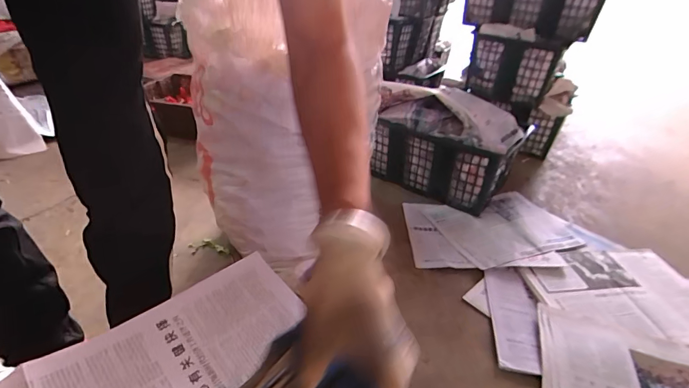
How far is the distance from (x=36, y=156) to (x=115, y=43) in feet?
3.193

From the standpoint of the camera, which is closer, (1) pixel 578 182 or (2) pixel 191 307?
(2) pixel 191 307

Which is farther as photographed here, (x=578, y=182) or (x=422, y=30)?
(x=422, y=30)

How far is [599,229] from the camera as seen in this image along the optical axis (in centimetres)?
105.6

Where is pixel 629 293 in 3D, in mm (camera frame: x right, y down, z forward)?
(620, 215, 817)

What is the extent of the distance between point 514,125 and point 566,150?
0.671 metres

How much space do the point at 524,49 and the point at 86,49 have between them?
1245mm

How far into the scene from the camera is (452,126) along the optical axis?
3.256ft

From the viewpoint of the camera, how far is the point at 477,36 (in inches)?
50.20

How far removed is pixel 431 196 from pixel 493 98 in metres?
0.472

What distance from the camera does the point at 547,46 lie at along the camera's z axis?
1223 millimetres

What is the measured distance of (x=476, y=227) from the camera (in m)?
1.030

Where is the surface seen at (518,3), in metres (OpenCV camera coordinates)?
(0.568, -0.621, 1.226)

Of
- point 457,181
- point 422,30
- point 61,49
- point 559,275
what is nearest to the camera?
point 61,49

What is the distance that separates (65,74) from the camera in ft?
1.334

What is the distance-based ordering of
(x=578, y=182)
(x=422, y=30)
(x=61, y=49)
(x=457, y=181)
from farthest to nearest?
1. (x=422, y=30)
2. (x=578, y=182)
3. (x=457, y=181)
4. (x=61, y=49)

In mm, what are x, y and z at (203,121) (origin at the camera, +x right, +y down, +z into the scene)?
(-270, -138, 718)

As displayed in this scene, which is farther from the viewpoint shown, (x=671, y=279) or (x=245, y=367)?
(x=671, y=279)

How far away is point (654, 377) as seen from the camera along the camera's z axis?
65.1 centimetres

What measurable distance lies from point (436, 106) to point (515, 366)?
0.672 meters

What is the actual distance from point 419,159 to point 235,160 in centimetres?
56.7

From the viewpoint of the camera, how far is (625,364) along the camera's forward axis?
66.8cm

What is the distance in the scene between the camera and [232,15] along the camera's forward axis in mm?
549
